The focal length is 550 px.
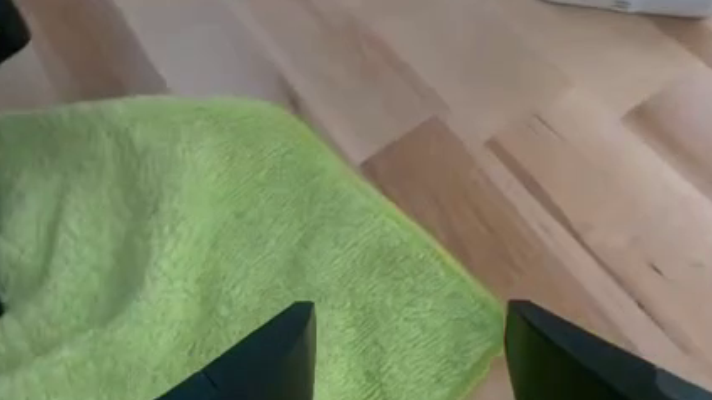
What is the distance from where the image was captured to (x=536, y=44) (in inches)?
8.99

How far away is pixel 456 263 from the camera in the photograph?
0.620ft

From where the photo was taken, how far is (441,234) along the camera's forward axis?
195 mm

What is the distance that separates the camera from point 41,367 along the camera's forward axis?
0.183 m

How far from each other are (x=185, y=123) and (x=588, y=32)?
0.551ft

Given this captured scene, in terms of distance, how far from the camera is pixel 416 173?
20.8cm

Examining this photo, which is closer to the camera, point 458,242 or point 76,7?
point 458,242

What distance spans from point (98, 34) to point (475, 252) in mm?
210

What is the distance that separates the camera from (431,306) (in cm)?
18.3

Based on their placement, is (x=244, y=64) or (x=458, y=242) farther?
(x=244, y=64)

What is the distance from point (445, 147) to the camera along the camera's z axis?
0.212 m

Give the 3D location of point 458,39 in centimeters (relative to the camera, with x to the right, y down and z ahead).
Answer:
(4.4, -6.8, 23.6)

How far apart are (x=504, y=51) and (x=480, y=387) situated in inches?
5.40

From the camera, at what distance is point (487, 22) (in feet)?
0.781

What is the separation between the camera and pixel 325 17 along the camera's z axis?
0.253 meters

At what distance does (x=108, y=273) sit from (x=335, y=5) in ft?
0.499

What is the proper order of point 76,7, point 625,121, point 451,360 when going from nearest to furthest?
point 451,360
point 625,121
point 76,7

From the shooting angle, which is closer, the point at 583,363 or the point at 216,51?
the point at 583,363

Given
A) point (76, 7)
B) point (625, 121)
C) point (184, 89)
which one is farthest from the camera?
point (76, 7)

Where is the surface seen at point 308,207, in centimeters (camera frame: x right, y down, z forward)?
(-1.7, 0.3, 20.6)

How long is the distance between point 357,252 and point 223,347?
0.187 ft

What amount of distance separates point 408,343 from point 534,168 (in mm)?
80

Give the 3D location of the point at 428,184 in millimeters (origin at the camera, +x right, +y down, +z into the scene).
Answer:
(27, -6, 205)
